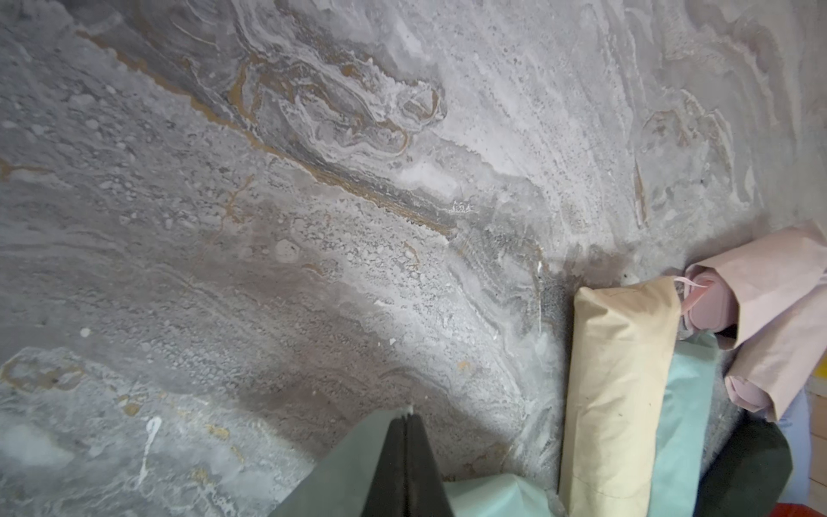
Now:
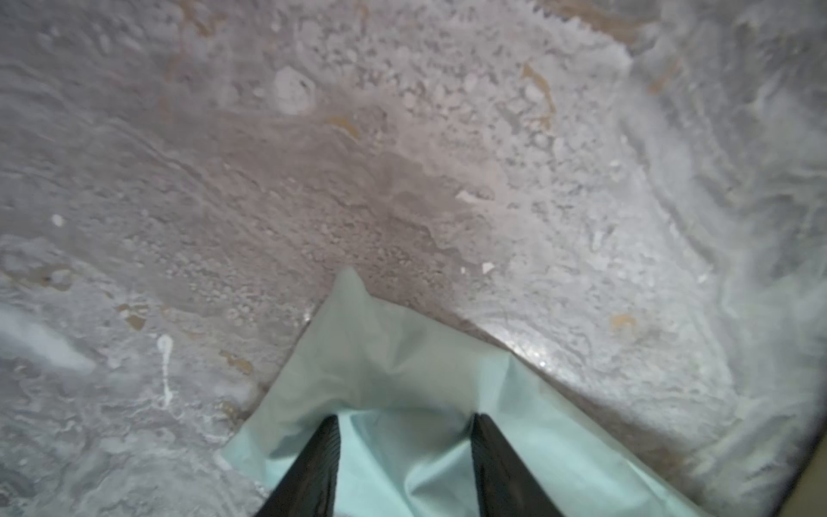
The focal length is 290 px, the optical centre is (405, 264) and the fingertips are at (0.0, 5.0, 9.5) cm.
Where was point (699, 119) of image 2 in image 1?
[479, 265]
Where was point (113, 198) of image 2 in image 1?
[143, 314]
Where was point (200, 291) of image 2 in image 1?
[198, 376]
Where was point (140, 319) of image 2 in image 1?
[137, 405]
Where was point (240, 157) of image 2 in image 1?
[247, 286]
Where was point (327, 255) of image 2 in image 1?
[297, 342]
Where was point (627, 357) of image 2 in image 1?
[469, 385]
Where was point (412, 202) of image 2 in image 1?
[350, 307]
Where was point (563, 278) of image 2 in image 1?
[431, 343]
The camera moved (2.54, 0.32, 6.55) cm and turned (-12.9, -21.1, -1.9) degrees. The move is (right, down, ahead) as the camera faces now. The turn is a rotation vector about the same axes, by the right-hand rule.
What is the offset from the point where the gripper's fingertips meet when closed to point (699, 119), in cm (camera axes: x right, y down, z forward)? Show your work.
In image 1: (479, 265)
Lens distortion: small
With the camera's turn undone = (479, 265) rotated by (12.9, 21.1, 1.9) degrees = (617, 197)
Parallax in x = 617 - 699 = -82 px
Pixels from centre = 617 - 405 = 212 px
Depth = (focal length * move right - pixels from centre * move ahead) / parallax = (290 * 2.54 - 212 * 6.55) / (-82) = (736.6 - 1388.6) / (-82) = -652 / (-82) = 8.0 cm
Right of the camera ≈ 8.1 cm
Down from the camera ≈ -3.7 cm
Offset = (right, down, depth) - fingertips = (8.1, -3.7, 8.0) - (0.0, 5.0, 9.5) = (8.1, -8.7, -1.5) cm
Between the fingers? no
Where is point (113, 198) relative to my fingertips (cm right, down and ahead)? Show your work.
In image 1: (143, 314)
Lens distortion: small
With the camera's turn undone = (143, 314) rotated by (12.9, 21.1, 1.9) degrees = (295, 239)
Parallax in x = 295 - 113 = 182 px
Pixels from centre = 295 - 405 = -110 px
Depth = (focal length * move right - pixels from centre * move ahead) / parallax = (290 * 2.54 - (-110) * 6.55) / 182 = (736.6 - (-720.5)) / 182 = 1457.1 / 182 = 8.0 cm
Right of the camera = (x - centre x) * depth / focal length = (113 - 405) * 8.0 / 290 = -8.1 cm
Down from the camera = (y - centre y) * depth / focal length = (198 - 264) * 8.0 / 290 = -1.8 cm
Offset = (right, down, depth) - fingertips = (-8.1, -1.8, 8.0) - (0.0, 5.0, 9.5) = (-8.1, -6.8, -1.5) cm
Between the fingers? no
